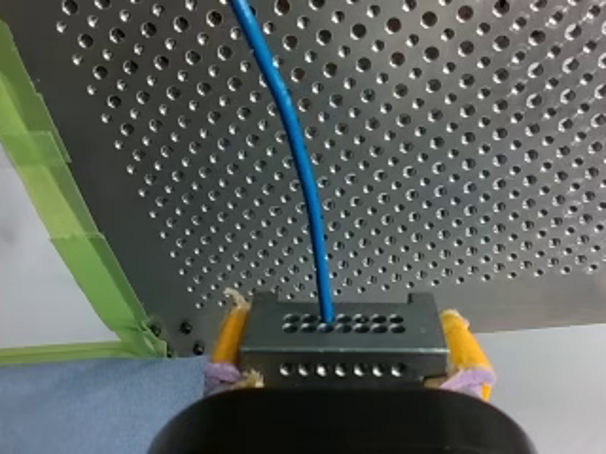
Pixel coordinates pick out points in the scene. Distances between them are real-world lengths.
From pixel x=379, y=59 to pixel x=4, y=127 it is 9.9 in.
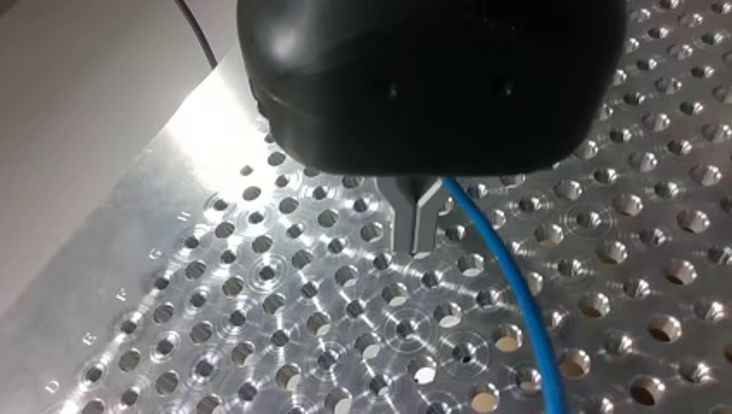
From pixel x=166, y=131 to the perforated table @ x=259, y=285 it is 4.3 in.
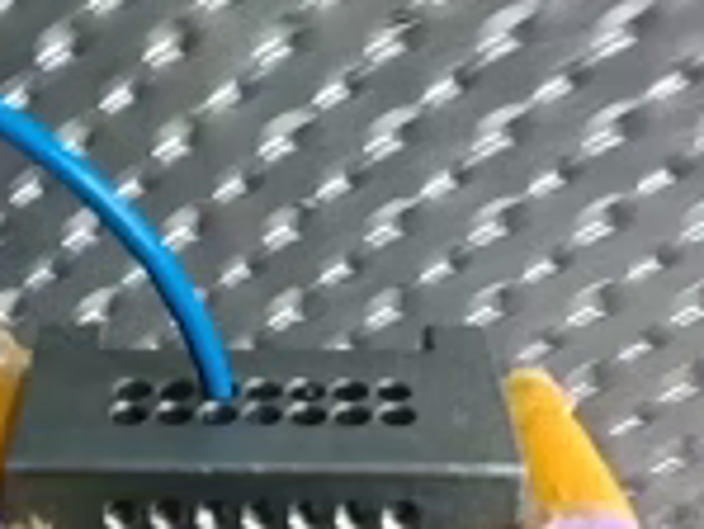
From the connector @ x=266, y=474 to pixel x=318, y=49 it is 6.1 in.
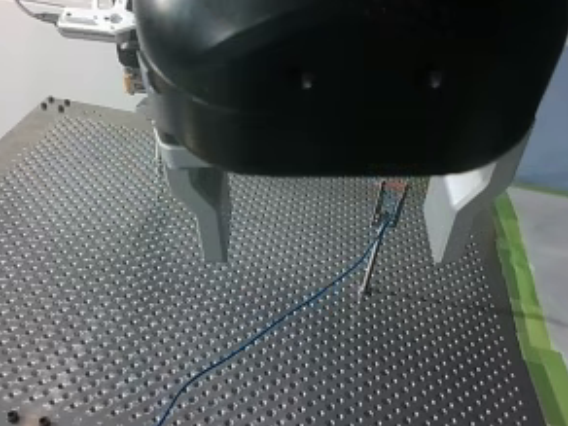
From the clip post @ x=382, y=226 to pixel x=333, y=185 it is 11.0 in.
